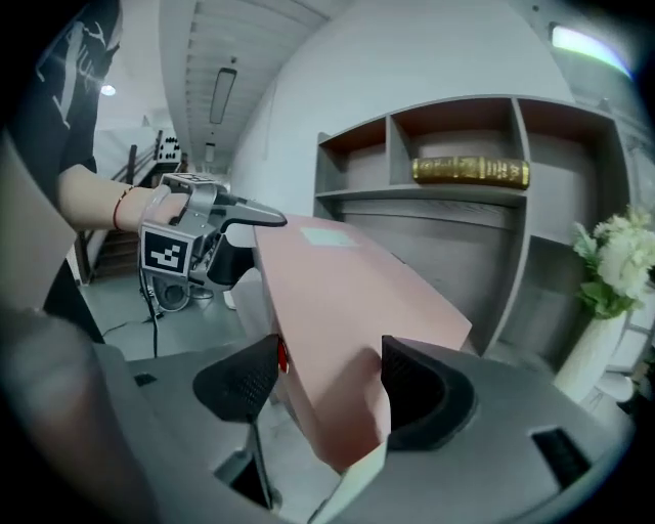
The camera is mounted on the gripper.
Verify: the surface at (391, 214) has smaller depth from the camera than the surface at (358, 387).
no
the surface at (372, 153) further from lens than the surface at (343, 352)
yes
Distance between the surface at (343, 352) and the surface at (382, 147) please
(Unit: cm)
About 62.2 cm.
